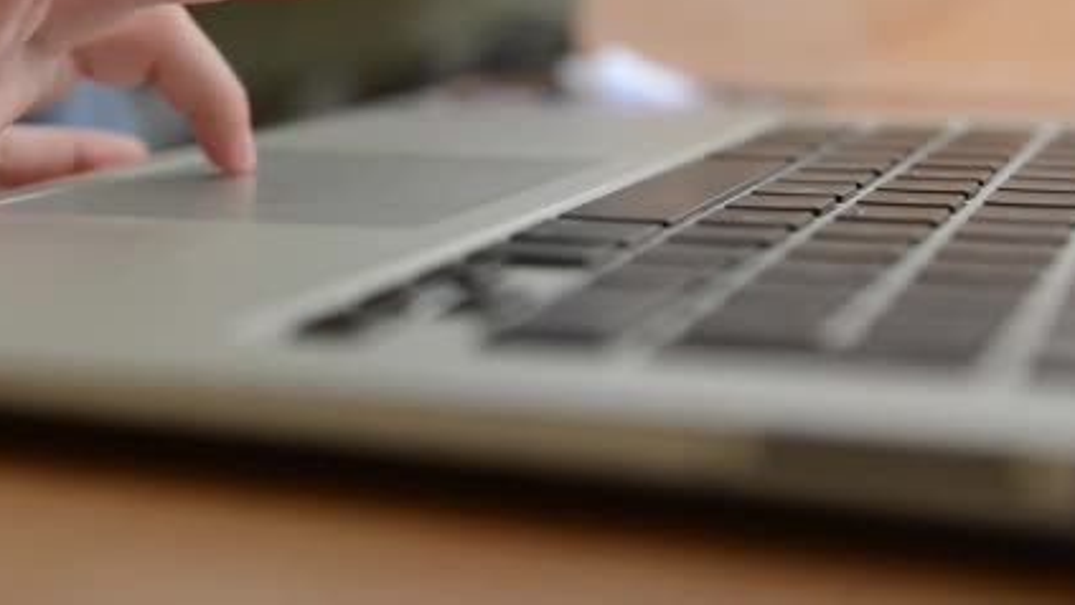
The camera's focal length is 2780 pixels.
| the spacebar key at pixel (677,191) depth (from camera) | 38.3 cm |
